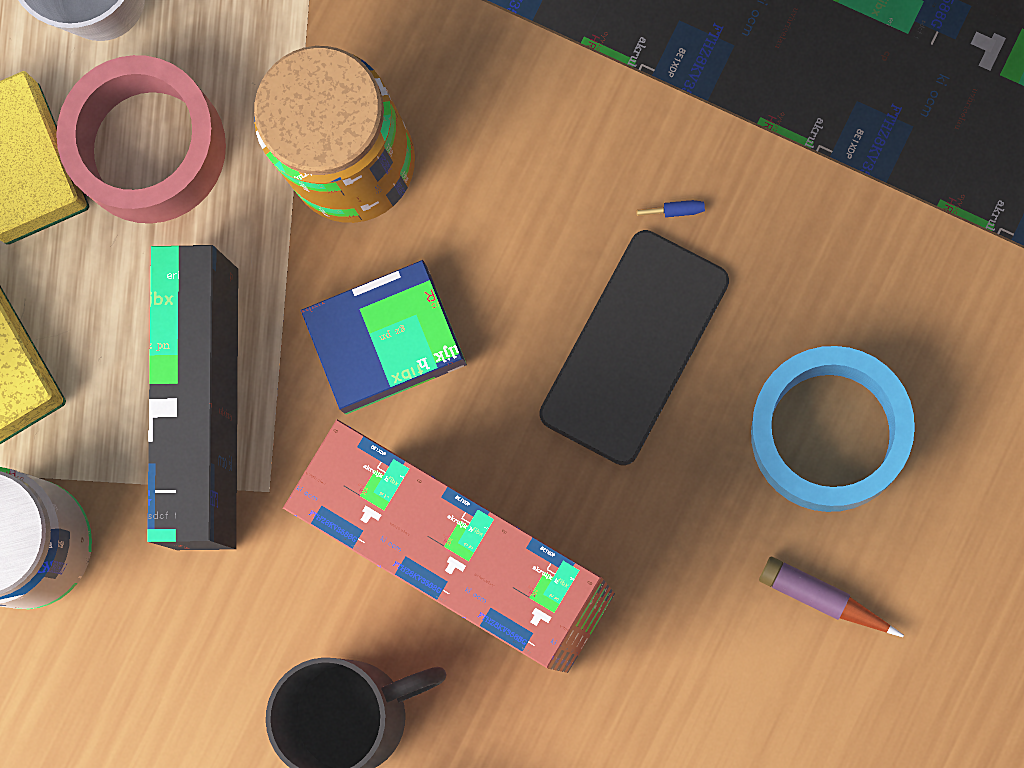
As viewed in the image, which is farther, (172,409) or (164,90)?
(164,90)

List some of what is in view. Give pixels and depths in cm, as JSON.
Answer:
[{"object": "marker", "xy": [820, 595], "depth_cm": 151.2}, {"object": "phone", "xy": [634, 347], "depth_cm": 155.1}]

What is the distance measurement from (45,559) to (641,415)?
0.383m

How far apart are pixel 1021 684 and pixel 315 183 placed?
1.760 ft

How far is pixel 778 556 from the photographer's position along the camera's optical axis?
153.5cm

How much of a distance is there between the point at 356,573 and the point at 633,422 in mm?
202

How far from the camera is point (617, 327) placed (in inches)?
61.16

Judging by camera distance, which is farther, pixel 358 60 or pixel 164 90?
pixel 164 90

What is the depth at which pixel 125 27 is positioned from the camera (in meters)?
1.598

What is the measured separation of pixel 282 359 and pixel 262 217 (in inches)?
3.75

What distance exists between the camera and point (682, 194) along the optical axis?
1570 millimetres

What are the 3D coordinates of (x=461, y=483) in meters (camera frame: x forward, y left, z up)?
(1.557, 0.032, -0.064)

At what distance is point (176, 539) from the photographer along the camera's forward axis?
1.479 meters

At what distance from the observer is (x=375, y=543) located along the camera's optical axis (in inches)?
53.06

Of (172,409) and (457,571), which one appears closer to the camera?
(457,571)

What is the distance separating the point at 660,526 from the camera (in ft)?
5.063

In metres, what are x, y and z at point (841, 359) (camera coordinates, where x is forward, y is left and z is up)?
(1.500, -0.204, 0.015)

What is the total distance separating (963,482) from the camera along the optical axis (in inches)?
60.30
